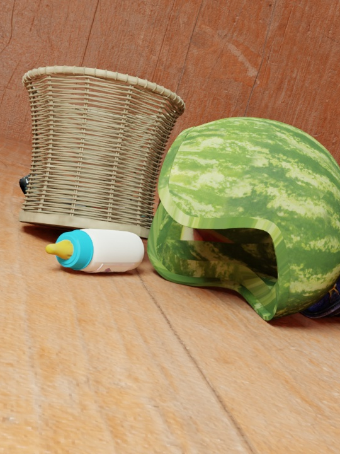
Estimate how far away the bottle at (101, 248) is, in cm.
67.4
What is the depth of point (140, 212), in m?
1.172
